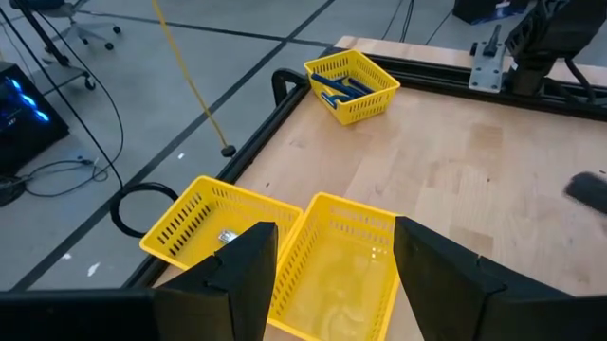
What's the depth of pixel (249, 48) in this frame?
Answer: Around 2594 millimetres.
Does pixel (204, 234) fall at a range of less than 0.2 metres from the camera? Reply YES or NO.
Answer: NO
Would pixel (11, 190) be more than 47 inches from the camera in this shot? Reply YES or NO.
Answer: YES
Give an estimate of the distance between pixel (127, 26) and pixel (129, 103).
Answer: Estimated: 1608 millimetres.
